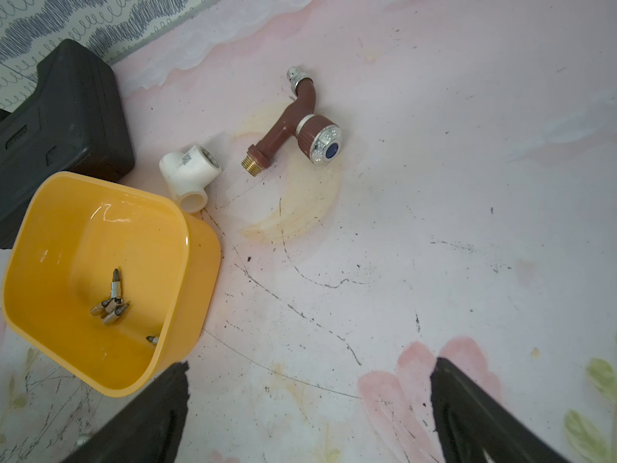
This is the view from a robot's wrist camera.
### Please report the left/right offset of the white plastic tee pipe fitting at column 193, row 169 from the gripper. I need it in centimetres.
Best guess: 12.2 centimetres left.

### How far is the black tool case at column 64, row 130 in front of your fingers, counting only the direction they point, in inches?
Around 10.1 inches forward.

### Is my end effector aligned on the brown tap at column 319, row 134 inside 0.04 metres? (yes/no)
No.

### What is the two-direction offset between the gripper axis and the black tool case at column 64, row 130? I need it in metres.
Move 0.289 metres left and 0.045 metres up.

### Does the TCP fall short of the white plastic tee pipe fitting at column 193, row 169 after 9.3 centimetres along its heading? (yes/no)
Yes.

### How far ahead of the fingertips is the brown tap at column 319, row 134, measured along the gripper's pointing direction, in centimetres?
Around 17.5 centimetres to go.

